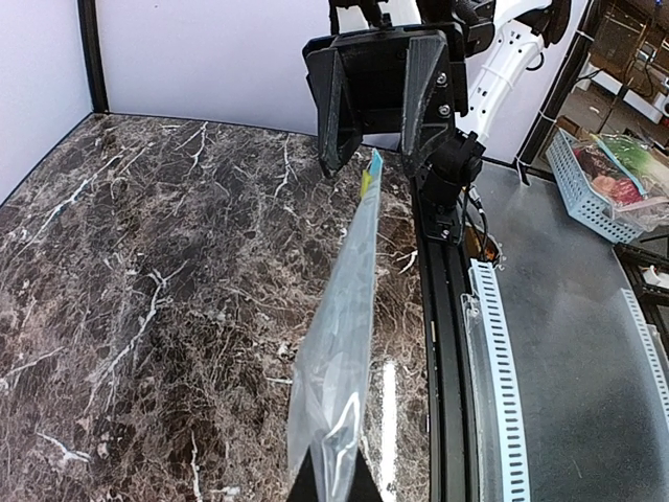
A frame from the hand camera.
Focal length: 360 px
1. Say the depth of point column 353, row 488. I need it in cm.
6.3 centimeters.
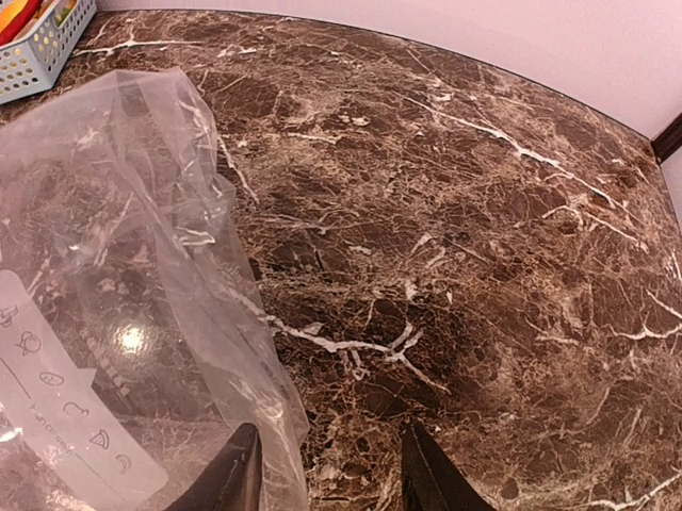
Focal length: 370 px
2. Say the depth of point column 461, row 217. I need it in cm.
28.9 centimeters.
